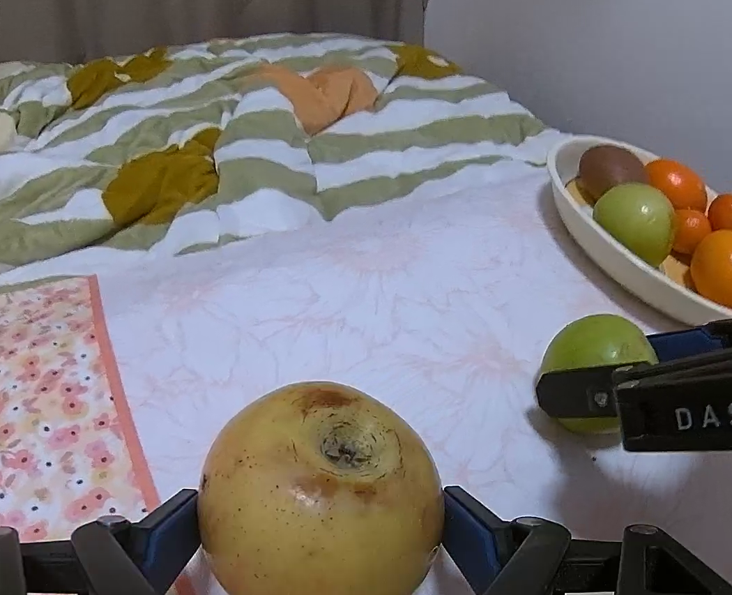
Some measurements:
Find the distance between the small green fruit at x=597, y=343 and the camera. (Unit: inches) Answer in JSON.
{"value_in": 7.6}

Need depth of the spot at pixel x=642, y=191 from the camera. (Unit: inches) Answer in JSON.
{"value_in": 10.9}

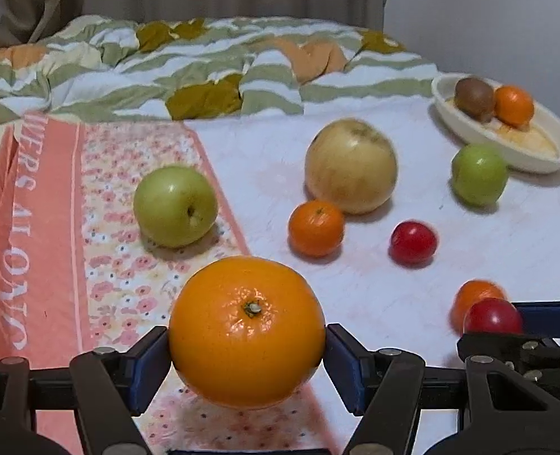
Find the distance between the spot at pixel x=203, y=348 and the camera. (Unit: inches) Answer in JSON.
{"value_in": 4.9}

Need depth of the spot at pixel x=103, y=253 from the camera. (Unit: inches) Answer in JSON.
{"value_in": 10.2}

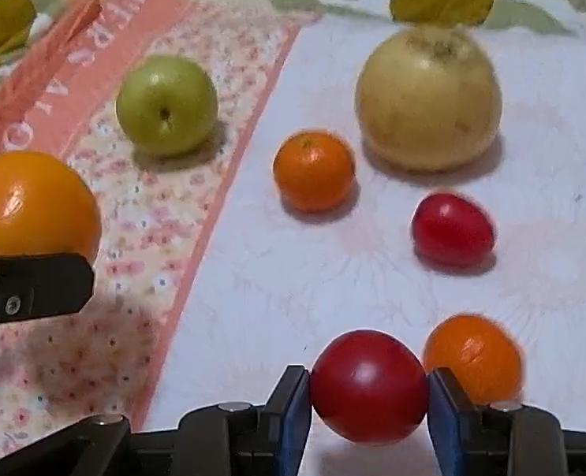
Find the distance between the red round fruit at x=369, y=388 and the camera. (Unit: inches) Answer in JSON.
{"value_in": 5.2}

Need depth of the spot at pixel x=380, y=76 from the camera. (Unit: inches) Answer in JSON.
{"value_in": 10.0}

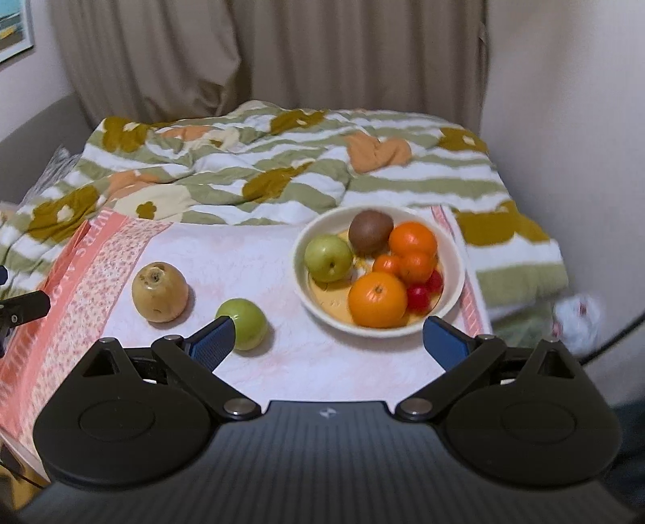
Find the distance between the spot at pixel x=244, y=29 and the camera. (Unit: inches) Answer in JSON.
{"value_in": 40.6}

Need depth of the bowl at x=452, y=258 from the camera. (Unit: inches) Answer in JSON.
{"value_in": 13.2}

